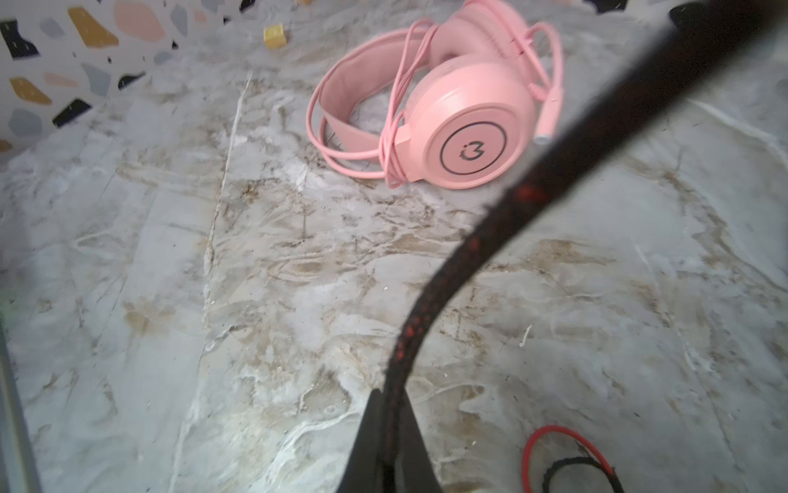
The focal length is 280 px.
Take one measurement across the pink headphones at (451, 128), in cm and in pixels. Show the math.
True size ≈ 14.8 cm
Edges: (409, 28), (475, 186)
Apparent size = √((475 − 409)² + (186 − 28)²) = 171 px
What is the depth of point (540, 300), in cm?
21.2
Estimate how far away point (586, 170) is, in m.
0.045
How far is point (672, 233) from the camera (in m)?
0.222
